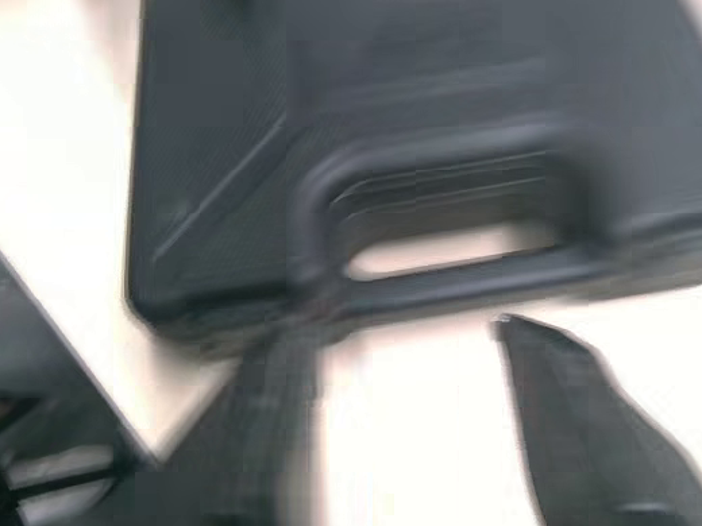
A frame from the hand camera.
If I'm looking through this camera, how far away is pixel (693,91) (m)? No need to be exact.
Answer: 0.17
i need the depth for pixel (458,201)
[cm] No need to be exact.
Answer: 19
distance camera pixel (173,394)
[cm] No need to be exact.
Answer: 22
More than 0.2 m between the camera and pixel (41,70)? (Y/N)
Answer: Y
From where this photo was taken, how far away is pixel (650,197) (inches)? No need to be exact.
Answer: 6
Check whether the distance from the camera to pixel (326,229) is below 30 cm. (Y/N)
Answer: Y
